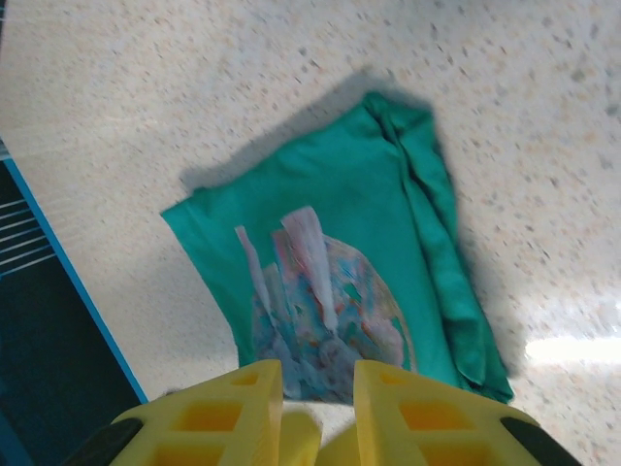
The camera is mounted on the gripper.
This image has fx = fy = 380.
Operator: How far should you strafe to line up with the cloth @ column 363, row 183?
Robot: Right by 2.5 cm.
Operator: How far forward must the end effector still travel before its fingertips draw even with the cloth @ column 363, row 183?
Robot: 12.0 cm.
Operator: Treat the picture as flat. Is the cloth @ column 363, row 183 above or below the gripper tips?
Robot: Above.
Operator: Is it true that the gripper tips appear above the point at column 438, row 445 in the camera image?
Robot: Yes.
